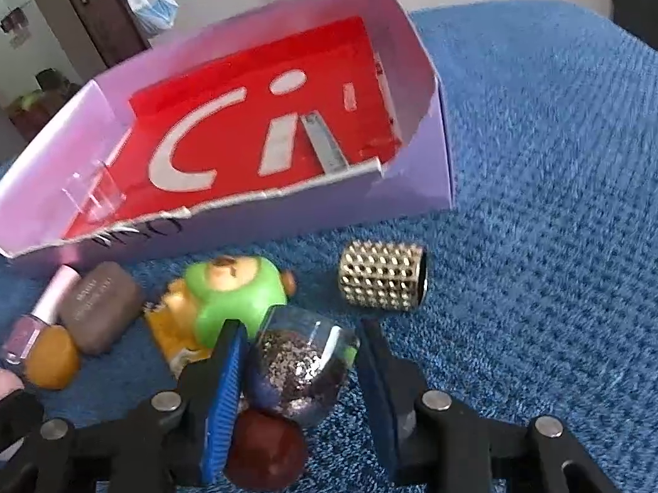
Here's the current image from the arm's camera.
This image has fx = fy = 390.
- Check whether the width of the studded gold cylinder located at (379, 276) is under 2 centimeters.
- no
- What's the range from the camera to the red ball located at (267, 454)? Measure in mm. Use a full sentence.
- The camera is separated from the red ball located at (267, 454) by 85 millimeters.
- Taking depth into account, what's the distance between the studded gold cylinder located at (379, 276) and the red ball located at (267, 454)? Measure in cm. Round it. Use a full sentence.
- Measured point to point, the studded gold cylinder located at (379, 276) and the red ball located at (267, 454) are 7 centimeters apart.
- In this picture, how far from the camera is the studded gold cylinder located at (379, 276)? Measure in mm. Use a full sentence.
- Relative to the camera, the studded gold cylinder located at (379, 276) sits at a depth of 132 millimeters.
